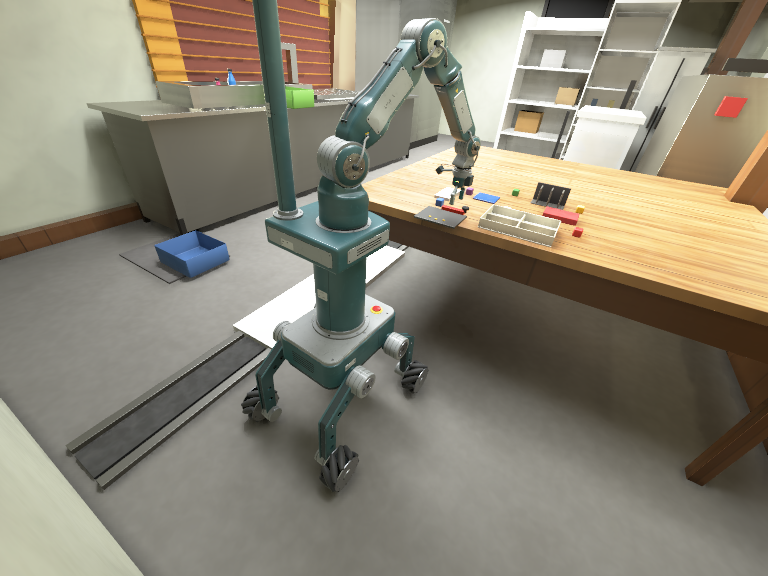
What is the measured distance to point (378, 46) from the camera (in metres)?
4.10

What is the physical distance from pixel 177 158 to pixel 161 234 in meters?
0.66

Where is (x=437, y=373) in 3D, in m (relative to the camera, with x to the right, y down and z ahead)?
(0.263, 0.421, 1.591)

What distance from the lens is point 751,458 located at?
1326 mm

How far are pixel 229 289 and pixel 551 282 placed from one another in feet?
5.94

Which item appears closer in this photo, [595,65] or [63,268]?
[63,268]

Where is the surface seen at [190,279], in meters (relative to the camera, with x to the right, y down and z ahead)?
(-1.262, -0.055, 2.109)

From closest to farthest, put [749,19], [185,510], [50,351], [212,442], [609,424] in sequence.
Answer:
[185,510] → [212,442] → [609,424] → [50,351] → [749,19]

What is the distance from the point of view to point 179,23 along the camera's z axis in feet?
8.43

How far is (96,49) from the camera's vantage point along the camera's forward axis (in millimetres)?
2262

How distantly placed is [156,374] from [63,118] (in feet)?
6.90

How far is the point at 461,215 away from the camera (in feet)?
4.21

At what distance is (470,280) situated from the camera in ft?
7.59

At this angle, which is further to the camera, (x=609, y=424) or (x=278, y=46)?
(x=609, y=424)

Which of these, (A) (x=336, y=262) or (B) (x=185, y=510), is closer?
(A) (x=336, y=262)

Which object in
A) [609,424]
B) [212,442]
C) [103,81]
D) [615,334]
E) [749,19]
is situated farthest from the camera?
[749,19]

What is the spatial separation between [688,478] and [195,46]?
416.4 cm

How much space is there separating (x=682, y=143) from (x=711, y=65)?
6.537ft

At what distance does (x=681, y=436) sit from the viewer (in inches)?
54.70

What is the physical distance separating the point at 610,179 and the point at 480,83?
18.914 ft

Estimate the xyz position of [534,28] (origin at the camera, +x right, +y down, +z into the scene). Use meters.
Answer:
(2.108, -3.635, 4.531)

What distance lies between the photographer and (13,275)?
2.03 meters

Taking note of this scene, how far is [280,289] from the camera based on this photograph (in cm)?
208.1
